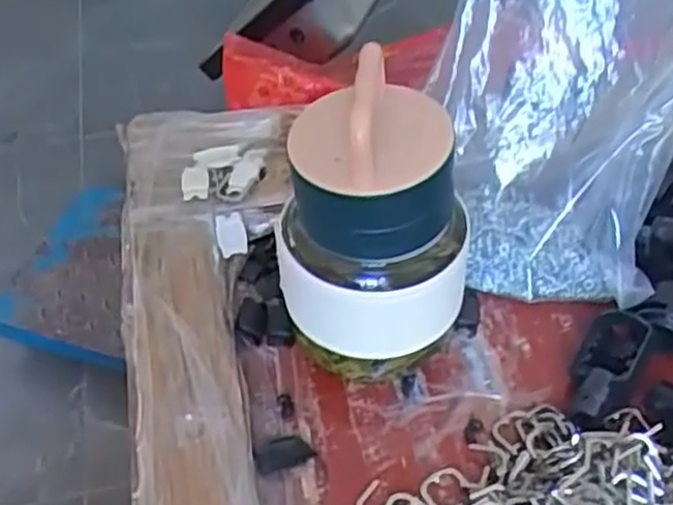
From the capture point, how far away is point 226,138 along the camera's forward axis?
445 millimetres

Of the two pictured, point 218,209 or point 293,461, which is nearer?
point 293,461

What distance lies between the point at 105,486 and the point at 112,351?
0.637 feet

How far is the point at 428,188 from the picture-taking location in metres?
0.28

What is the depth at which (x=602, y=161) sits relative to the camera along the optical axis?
1.193 ft

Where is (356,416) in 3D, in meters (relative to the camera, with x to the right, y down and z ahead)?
(0.008, 0.069, 0.336)

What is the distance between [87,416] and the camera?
1209 mm

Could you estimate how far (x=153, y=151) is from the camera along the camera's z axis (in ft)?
1.44

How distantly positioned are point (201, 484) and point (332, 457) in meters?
0.06

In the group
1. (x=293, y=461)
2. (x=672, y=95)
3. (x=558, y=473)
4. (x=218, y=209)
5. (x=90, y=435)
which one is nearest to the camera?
(x=558, y=473)

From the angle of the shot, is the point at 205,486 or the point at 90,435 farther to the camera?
the point at 90,435

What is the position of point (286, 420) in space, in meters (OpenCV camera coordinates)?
(-0.021, 0.071, 0.334)

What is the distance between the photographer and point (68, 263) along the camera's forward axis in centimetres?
132.3

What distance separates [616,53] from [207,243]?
208mm

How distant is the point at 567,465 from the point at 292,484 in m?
0.11

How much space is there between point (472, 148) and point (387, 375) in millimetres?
124

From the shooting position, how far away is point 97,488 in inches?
43.02

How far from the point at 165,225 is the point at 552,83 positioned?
196mm

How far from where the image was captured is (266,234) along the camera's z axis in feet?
1.31

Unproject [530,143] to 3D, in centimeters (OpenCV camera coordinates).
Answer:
(8.7, -4.9, 35.5)

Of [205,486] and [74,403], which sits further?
[74,403]

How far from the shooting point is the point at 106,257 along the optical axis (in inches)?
52.07

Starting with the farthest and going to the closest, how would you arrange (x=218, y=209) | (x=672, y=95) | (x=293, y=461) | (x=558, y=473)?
1. (x=218, y=209)
2. (x=672, y=95)
3. (x=293, y=461)
4. (x=558, y=473)
